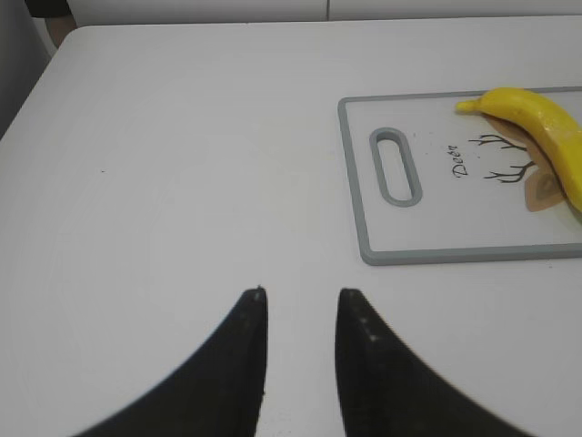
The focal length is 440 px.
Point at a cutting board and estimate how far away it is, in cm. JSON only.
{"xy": [449, 187], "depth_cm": 43.5}
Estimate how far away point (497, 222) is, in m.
0.41
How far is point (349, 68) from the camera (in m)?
0.57
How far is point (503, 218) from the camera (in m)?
0.41
